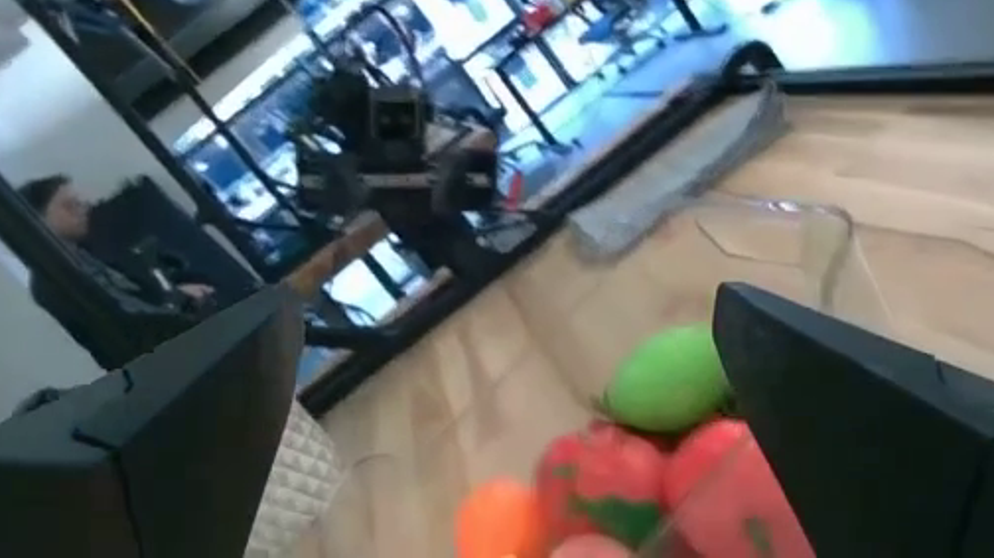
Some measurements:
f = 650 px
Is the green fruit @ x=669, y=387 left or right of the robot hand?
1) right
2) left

1

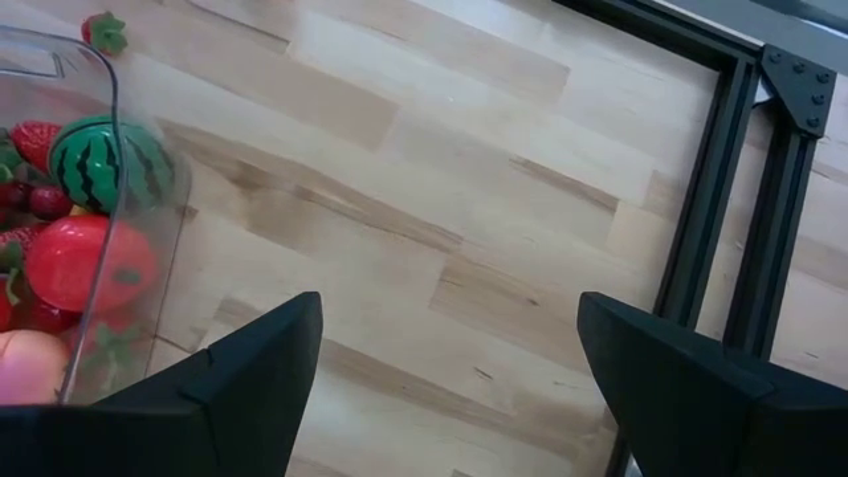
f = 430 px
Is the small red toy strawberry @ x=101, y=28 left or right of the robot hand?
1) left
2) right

1

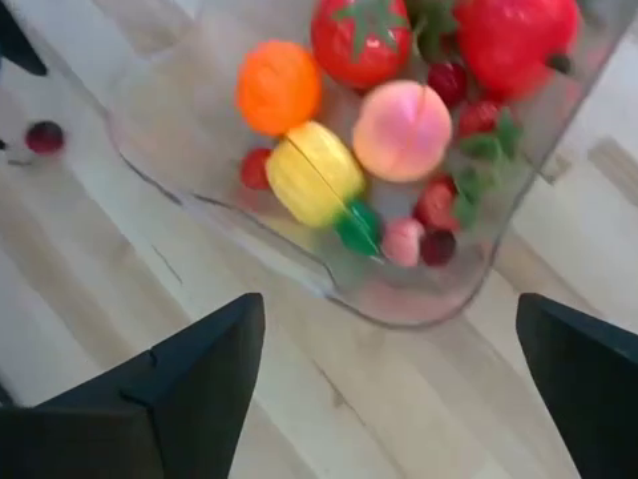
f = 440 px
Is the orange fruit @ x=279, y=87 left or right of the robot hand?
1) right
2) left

2

